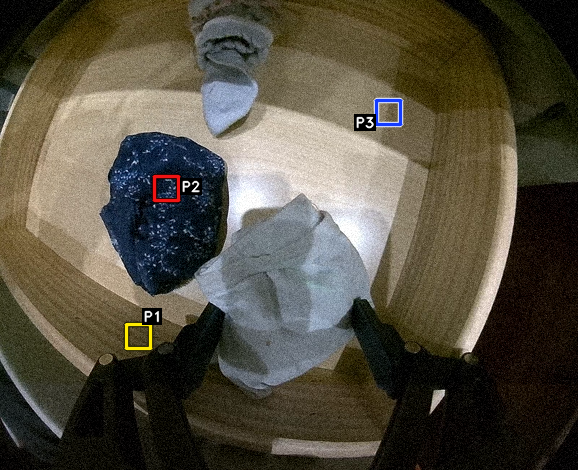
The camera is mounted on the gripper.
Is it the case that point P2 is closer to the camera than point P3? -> Yes.
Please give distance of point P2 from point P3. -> Approximately 14.8 cm.
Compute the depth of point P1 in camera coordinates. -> Approximately 11.5 cm.
